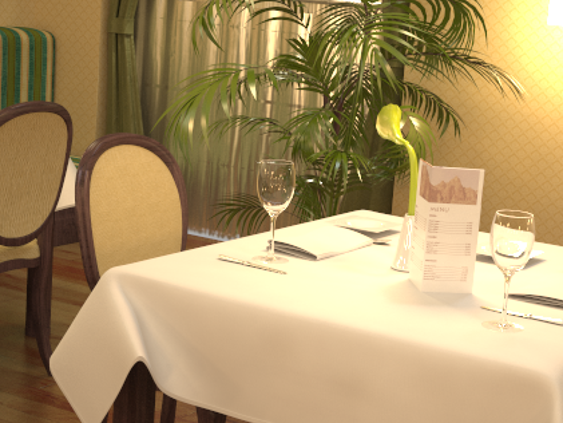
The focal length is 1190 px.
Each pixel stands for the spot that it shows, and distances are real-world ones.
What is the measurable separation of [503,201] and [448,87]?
594mm

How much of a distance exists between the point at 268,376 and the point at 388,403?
273 millimetres

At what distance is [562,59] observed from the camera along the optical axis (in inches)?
204

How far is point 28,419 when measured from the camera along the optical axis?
3.76m

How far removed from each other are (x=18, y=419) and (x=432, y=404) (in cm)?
194

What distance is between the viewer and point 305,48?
4937 mm

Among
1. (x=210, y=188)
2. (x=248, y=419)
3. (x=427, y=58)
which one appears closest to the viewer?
(x=248, y=419)

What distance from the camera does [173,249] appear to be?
335 centimetres

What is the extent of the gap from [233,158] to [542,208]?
1.85m

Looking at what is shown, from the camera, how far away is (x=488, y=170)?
5.45 metres

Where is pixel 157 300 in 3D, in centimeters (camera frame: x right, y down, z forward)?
(-25, 18, 251)

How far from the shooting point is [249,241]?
2928mm

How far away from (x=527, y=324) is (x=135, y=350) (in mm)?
778

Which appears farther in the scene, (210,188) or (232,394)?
(210,188)

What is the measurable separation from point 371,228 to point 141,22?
3.90 meters

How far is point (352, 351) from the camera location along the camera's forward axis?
2.25m

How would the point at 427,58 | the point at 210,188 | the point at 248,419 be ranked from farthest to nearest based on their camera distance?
the point at 210,188 → the point at 427,58 → the point at 248,419

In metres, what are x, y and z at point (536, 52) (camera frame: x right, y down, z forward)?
(1.15, -0.72, 5.25)

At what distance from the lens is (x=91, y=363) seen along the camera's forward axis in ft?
8.32

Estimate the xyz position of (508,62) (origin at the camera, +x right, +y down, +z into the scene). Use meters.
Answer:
(1.03, -0.68, 5.33)

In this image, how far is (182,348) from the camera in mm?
2486
